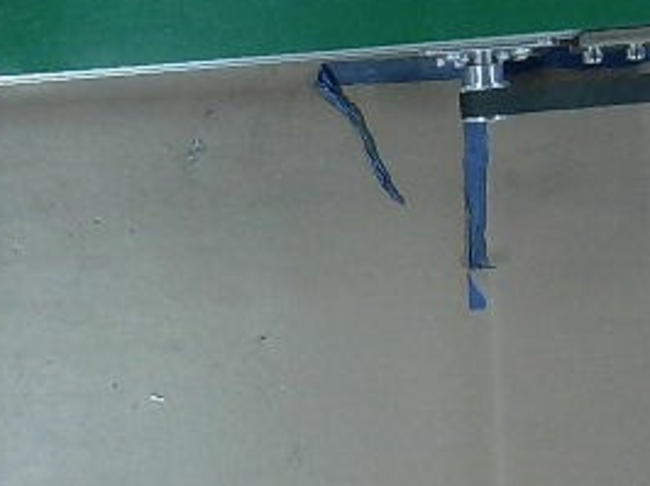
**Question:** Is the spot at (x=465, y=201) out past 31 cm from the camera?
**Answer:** Yes

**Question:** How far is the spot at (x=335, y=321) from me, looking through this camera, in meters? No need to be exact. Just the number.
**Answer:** 0.48

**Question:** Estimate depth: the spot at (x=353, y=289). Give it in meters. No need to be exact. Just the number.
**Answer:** 0.48

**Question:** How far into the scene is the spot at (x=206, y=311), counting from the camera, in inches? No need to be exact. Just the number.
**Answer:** 19

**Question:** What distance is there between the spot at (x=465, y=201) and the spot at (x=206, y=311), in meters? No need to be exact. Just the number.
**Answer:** 0.12

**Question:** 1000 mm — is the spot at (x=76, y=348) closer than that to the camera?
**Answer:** Yes

